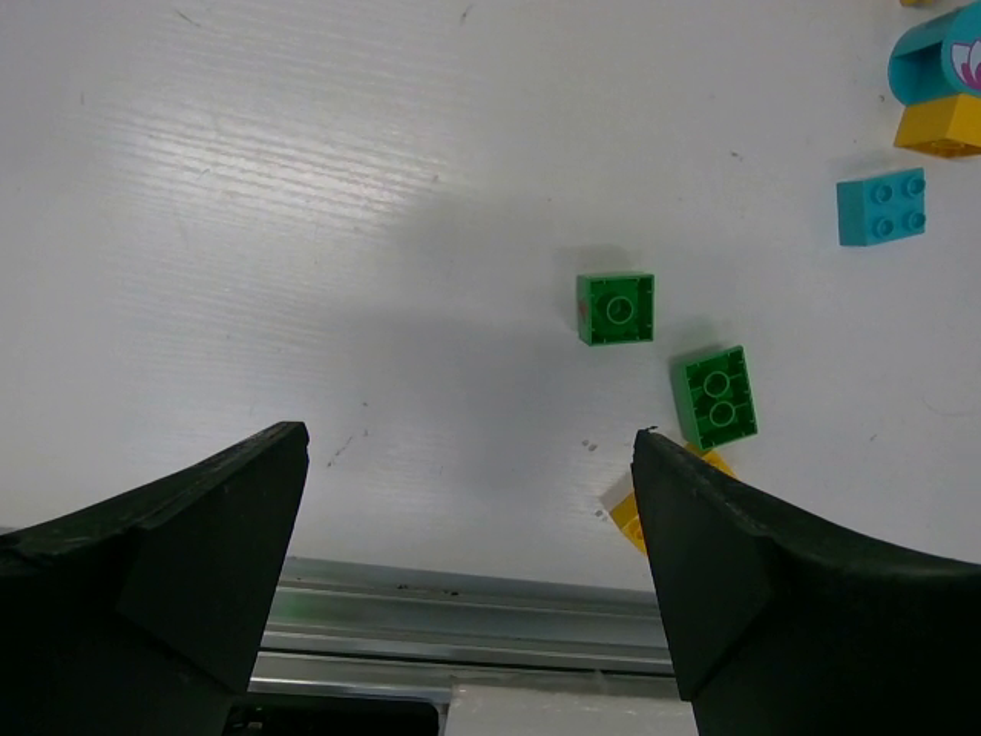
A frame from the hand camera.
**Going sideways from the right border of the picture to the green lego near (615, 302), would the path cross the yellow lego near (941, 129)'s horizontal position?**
Yes

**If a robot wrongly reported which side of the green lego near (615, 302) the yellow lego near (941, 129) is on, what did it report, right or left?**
Left

